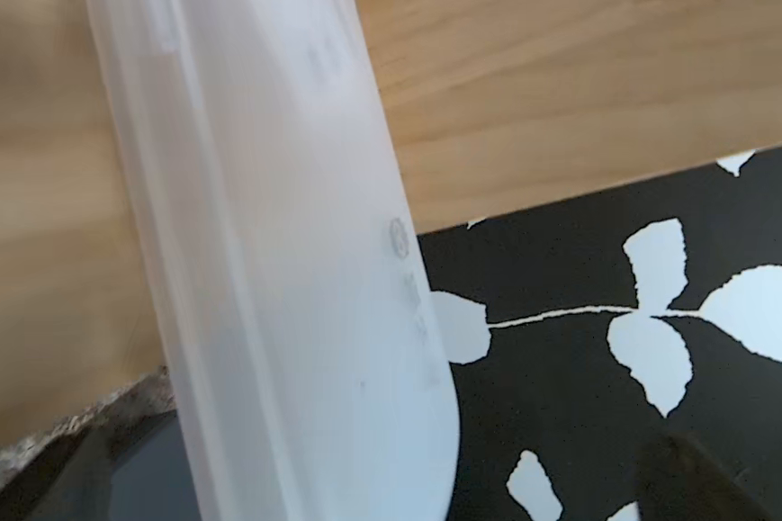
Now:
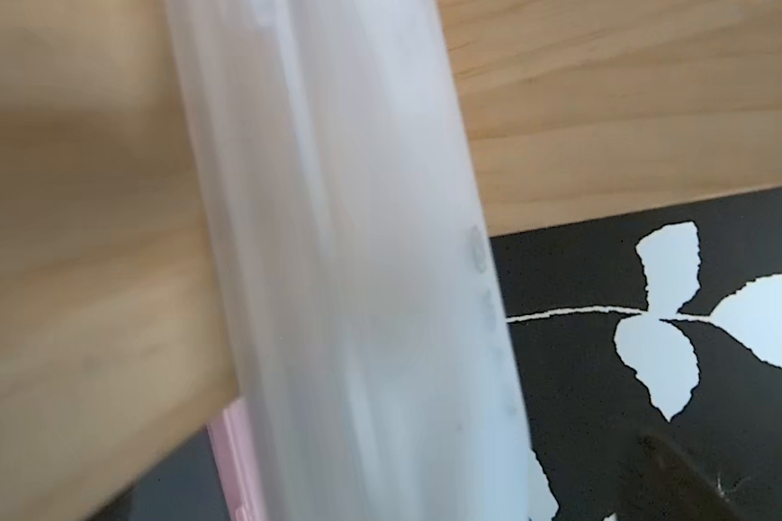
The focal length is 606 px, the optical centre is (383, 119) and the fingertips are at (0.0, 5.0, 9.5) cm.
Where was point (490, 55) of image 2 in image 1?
[422, 66]
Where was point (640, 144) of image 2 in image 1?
[557, 138]
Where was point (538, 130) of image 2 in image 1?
[466, 131]
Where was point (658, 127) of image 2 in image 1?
[571, 121]
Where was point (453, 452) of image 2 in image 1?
[369, 418]
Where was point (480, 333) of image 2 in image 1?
[400, 313]
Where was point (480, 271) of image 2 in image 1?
[401, 257]
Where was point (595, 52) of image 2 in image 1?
[512, 59]
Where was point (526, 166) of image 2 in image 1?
[457, 164]
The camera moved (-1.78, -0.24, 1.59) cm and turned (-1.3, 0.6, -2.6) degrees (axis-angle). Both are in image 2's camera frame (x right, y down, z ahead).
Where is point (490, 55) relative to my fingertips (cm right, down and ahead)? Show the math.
Match in image 1: (422, 66)
Lens distortion: small
With the camera's turn undone = (422, 66) rotated by (1.3, -0.6, 2.6) degrees = (418, 54)
Disparity in x = 418 - 490 = -72 px
Pixels from centre = 418 - 383 = 35 px
Depth = (focal length · move right - pixels from centre · move ahead) / disparity = (606 · (-1.78) - 35 · 1.59) / (-72) = (-1078.68 - 55.65) / (-72) = -1134.33 / (-72) = 15.8 cm
Right of the camera = (x - centre x) · depth / focal length = (490 - 383) · 15.8 / 606 = 2.8 cm
Down from the camera = (y - centre y) · depth / focal length = (55 - 119) · 15.8 / 606 = -1.7 cm
From the fingertips = (right, down, depth) - fingertips = (2.8, -1.7, 15.8) - (0.0, 5.0, 9.5) = (2.8, -6.7, 6.3) cm
Between the fingers? no
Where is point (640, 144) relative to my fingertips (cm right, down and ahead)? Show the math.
Match in image 1: (557, 138)
Lens distortion: small
With the camera's turn undone = (557, 138) rotated by (1.3, -0.6, 2.6) degrees = (549, 132)
Disparity in x = 549 - 640 = -91 px
Pixels from centre = 549 - 383 = 166 px
Depth = (focal length · move right - pixels from centre · move ahead) / disparity = (606 · (-1.78) - 166 · 1.59) / (-91) = (-1078.68 - 263.94) / (-91) = -1342.62 / (-91) = 14.8 cm
Right of the camera = (x - centre x) · depth / focal length = (640 - 383) · 14.8 / 606 = 6.3 cm
Down from the camera = (y - centre y) · depth / focal length = (144 - 119) · 14.8 / 606 = 0.6 cm
From the fingertips = (right, down, depth) - fingertips = (6.3, 0.6, 14.8) - (0.0, 5.0, 9.5) = (6.3, -4.4, 5.3) cm
Between the fingers? no
